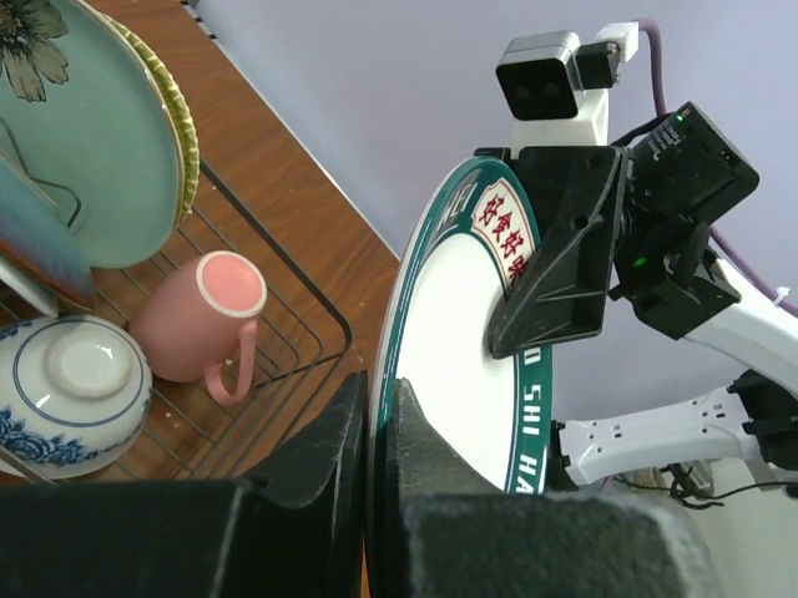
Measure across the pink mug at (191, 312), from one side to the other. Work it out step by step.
True size ≈ 8.8 cm
Edge pixels: (152, 295), (256, 341)
Apparent size = √((256 - 152)² + (341 - 295)²) = 114 px
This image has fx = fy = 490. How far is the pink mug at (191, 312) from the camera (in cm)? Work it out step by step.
Distance from the camera = focal length × true size / apparent size = 490 × 8.8 / 114 = 37.8 cm
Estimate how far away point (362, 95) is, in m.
0.747
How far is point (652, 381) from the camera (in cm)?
85.2
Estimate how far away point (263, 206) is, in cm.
62.3
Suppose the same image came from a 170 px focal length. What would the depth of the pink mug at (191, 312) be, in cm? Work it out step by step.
Distance from the camera = focal length × true size / apparent size = 170 × 8.8 / 114 = 13.1 cm
